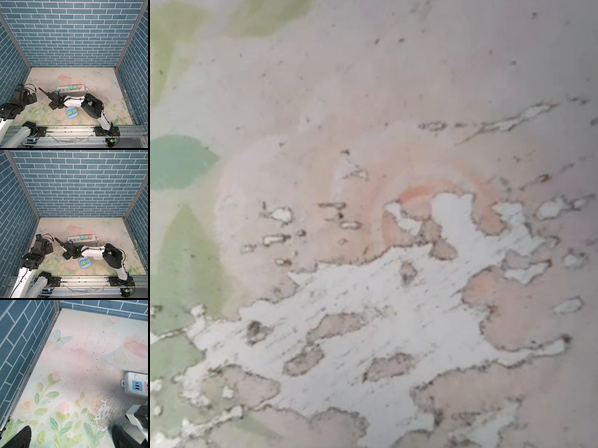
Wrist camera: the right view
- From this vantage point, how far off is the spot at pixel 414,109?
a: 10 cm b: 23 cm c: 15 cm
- c
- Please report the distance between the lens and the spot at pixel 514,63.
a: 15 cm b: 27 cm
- a
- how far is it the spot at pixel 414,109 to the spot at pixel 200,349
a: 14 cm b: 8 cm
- b
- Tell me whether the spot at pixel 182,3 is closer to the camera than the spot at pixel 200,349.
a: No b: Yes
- a
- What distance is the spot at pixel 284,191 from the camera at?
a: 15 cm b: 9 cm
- a
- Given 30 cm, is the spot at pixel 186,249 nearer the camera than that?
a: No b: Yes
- b
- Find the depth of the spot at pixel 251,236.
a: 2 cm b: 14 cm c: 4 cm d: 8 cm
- b
